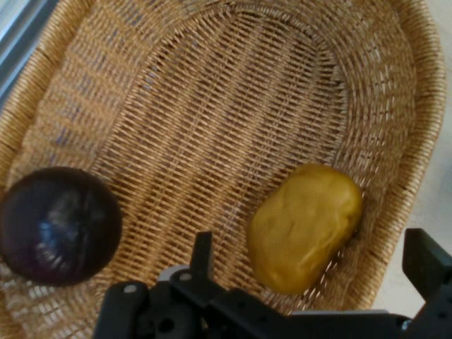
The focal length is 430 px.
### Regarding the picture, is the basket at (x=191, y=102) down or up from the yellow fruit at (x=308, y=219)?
up

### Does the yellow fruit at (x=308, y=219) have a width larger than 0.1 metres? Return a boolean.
false

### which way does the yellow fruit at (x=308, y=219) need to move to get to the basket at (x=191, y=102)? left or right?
left

